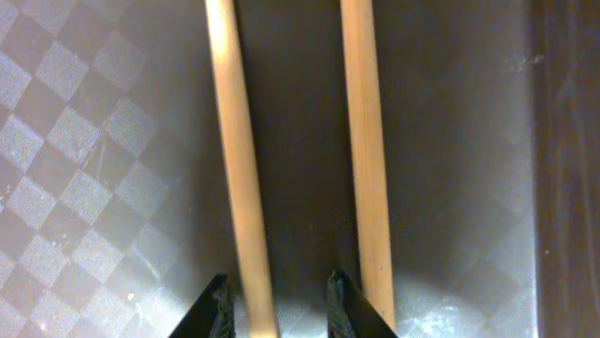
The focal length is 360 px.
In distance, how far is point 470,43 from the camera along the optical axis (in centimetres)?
8.7

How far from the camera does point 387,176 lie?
3.65 inches

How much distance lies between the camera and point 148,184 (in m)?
0.098

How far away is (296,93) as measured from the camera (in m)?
0.092

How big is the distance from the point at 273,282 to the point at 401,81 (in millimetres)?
62

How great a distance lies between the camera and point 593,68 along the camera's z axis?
83 mm

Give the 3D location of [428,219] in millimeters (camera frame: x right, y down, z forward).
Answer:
(33, 13, 93)

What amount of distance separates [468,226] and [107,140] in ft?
0.323

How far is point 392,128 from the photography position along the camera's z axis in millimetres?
91

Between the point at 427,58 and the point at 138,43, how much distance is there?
0.074 metres

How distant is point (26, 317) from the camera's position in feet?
0.349

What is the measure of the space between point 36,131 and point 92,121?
18 millimetres

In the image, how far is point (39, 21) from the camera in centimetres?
9.5

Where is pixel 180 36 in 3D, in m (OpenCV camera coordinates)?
(-0.031, -0.034, 0.092)

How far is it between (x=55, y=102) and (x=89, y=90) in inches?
0.44

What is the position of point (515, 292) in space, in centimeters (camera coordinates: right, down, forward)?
(5.5, 3.2, 9.3)

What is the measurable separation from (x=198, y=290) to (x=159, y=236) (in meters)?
0.019

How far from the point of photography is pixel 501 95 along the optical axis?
88 mm
